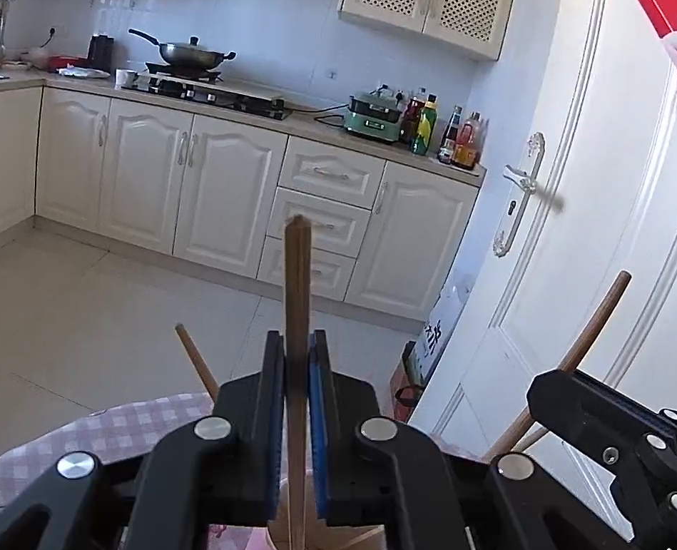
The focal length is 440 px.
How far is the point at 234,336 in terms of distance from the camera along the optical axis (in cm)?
162.3

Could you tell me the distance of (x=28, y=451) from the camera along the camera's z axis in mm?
270

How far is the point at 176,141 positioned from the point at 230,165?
0.251 metres

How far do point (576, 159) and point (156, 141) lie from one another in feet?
5.177

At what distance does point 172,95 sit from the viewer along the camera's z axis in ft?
5.530

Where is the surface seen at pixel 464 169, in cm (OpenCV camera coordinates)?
(53.6, -43.2, 176.1)

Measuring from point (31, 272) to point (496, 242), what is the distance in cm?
172.6

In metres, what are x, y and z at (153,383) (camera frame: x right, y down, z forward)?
(-0.571, 0.352, 1.273)

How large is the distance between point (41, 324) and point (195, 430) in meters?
1.590

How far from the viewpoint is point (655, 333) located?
43.9 centimetres

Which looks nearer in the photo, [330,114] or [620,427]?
[620,427]

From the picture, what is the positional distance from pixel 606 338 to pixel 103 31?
8.335 feet

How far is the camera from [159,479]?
6.4 cm

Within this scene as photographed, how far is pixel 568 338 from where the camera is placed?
1.957 ft

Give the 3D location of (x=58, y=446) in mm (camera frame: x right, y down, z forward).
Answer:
(-223, 148, 288)

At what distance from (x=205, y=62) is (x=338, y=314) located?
50.48 inches

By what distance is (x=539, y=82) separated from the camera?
4.321 feet

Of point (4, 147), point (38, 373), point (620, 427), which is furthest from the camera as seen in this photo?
point (4, 147)

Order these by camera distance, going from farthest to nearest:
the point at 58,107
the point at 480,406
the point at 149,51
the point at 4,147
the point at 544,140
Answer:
1. the point at 149,51
2. the point at 58,107
3. the point at 4,147
4. the point at 480,406
5. the point at 544,140

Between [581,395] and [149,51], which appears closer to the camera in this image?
[581,395]

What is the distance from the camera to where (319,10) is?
6.104 feet

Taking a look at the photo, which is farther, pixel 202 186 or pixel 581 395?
pixel 202 186

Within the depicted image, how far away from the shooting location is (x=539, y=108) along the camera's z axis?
2.406ft
